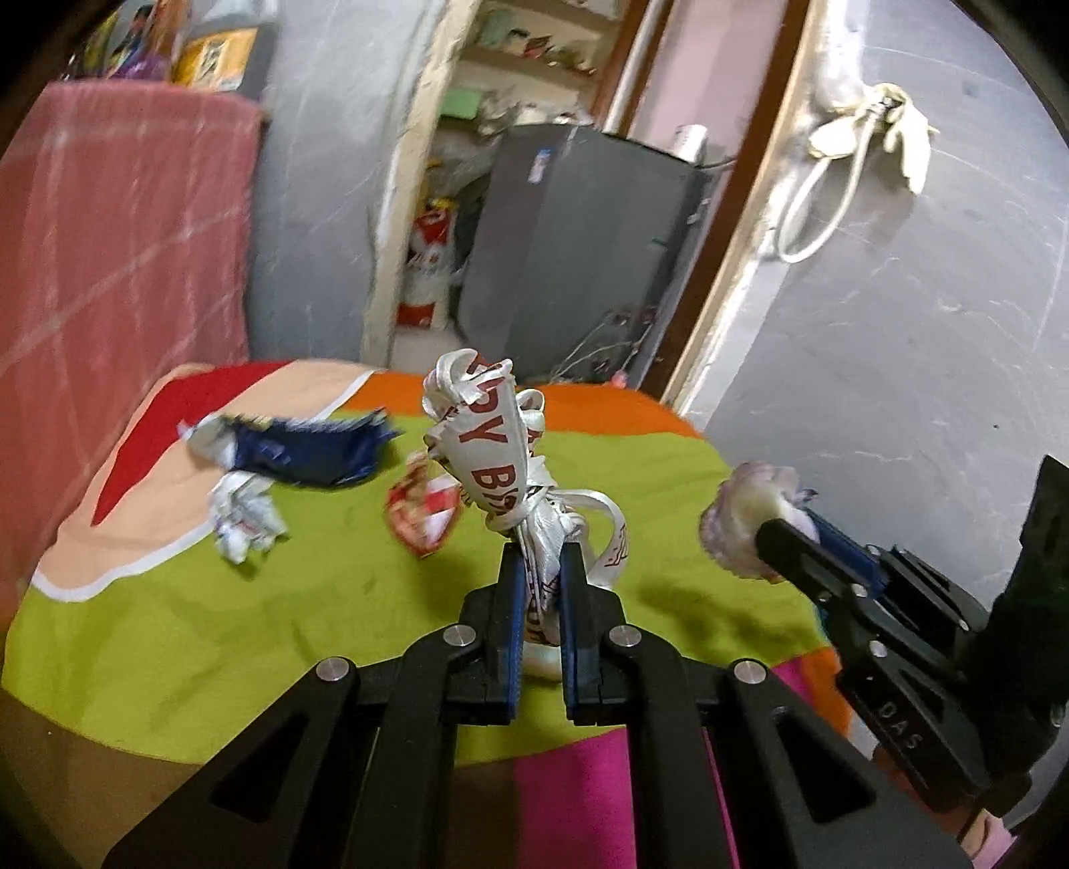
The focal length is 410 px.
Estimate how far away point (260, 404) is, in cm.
23.2
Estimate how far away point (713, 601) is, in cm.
21.0
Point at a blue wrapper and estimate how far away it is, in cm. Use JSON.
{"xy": [313, 448], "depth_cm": 19.4}
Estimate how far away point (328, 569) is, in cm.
17.2
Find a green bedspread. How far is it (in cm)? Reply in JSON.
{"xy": [266, 601], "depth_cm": 14.6}
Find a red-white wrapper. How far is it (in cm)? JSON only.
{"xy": [423, 518], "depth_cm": 20.5}
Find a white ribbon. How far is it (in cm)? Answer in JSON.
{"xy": [491, 448], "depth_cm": 10.2}
